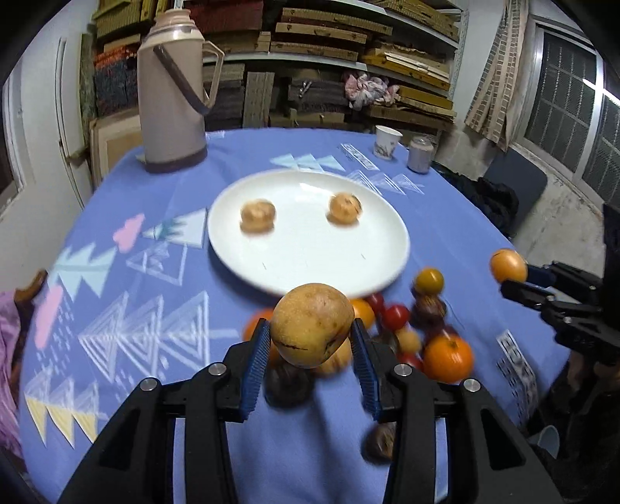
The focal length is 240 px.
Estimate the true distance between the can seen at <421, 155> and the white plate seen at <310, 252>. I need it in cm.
45.3 centimeters
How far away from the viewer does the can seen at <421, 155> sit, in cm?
52.3 centimeters
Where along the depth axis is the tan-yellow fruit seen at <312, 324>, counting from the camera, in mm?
106 millimeters
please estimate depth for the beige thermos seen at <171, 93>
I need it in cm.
31.0 centimeters
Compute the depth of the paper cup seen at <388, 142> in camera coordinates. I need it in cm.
55.3 centimeters
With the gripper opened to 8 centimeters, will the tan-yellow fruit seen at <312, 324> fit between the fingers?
Yes
